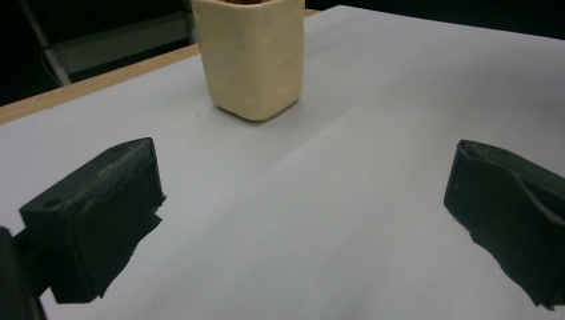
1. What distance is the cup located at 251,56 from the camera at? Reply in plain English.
The cup located at 251,56 sits 23.9cm from the camera.
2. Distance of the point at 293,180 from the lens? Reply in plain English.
The image puts the point at 293,180 at a depth of 22.8cm.
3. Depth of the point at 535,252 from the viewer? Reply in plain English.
From the lens, the point at 535,252 is about 6.0cm away.
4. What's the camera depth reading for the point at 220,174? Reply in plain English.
From the lens, the point at 220,174 is about 23.4cm away.
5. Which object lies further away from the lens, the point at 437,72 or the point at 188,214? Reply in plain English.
Between the point at 437,72 and the point at 188,214, the greater distance from the camera belongs to the point at 437,72.
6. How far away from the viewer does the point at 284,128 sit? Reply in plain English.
Judging by eye, the point at 284,128 is 28.4cm from the camera.
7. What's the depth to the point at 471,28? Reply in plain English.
Seen from the camera, the point at 471,28 lies at a depth of 50.7cm.
